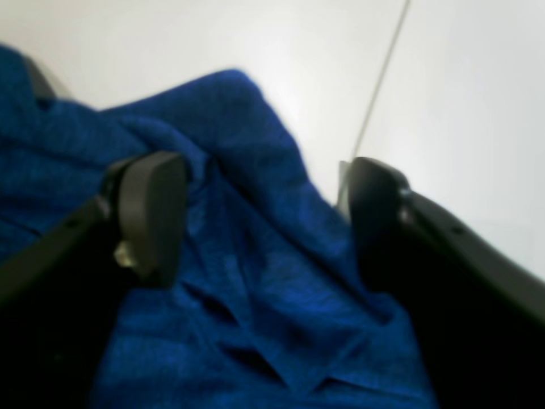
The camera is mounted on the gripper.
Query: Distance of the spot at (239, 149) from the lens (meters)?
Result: 0.131 m
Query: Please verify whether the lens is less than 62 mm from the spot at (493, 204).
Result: nope
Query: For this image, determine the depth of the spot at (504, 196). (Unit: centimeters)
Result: 14.2 cm
